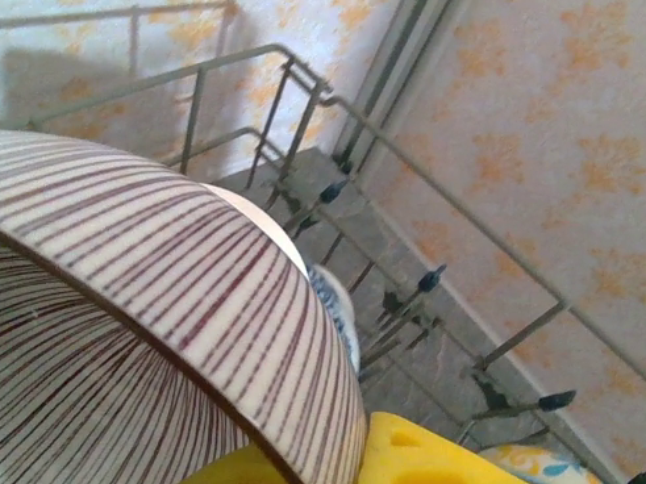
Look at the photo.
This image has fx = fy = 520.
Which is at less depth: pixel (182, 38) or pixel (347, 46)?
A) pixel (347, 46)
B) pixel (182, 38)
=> B) pixel (182, 38)
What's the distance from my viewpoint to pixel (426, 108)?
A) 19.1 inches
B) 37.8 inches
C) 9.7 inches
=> A) 19.1 inches
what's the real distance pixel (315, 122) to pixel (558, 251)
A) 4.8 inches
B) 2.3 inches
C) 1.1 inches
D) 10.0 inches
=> D) 10.0 inches
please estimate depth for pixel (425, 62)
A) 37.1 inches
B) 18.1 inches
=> B) 18.1 inches
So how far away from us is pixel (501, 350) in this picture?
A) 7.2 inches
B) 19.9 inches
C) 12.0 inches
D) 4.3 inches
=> C) 12.0 inches
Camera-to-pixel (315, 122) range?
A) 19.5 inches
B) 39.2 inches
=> A) 19.5 inches
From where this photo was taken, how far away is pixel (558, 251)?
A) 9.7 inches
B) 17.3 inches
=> B) 17.3 inches
